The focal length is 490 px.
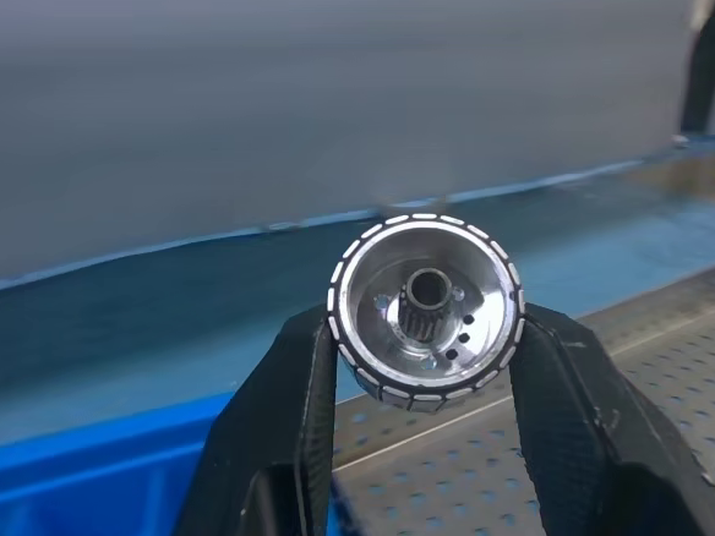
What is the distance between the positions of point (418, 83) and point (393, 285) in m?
0.47

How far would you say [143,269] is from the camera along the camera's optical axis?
1.629 ft

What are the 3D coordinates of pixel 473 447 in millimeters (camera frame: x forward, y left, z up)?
(250, -61, -95)

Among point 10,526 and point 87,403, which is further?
point 87,403

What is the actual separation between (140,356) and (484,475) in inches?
9.98

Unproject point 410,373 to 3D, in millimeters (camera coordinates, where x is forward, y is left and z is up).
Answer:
(92, -10, -21)

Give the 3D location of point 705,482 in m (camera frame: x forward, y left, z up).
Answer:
(0.059, -0.044, -0.027)

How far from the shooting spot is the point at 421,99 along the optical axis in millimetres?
533

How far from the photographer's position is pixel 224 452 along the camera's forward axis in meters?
0.06

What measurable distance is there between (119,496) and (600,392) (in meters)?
0.20

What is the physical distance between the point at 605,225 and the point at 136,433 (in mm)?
496

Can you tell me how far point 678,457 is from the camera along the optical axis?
0.06m

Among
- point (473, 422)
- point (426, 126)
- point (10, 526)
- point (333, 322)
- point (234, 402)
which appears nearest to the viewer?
point (234, 402)

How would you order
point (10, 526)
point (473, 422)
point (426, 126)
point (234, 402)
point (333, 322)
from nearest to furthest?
point (234, 402) → point (333, 322) → point (10, 526) → point (473, 422) → point (426, 126)

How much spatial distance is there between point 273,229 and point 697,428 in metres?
0.42

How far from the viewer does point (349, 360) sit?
0.293 ft

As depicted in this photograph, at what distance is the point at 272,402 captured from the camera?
0.07m

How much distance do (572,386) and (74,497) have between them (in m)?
0.21

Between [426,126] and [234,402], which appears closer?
[234,402]

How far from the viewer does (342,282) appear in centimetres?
9.5

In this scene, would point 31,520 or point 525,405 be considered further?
point 31,520

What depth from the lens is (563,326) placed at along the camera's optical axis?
8.2 cm

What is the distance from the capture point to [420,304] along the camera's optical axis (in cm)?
9.2
